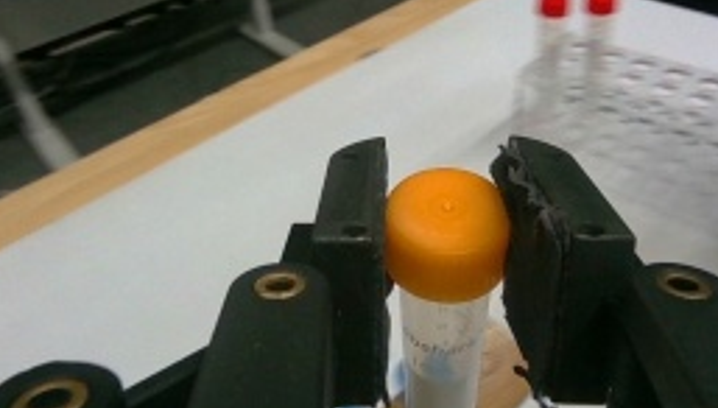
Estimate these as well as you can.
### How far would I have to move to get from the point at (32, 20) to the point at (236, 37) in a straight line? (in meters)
Approximately 0.653 m.

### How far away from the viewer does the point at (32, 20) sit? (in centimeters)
Approximately 162.4 cm.

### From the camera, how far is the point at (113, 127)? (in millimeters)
Approximately 1752 mm.

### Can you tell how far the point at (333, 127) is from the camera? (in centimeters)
Approximately 52.5 cm.

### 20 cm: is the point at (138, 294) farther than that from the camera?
Yep.

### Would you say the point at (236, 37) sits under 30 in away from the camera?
Nope.

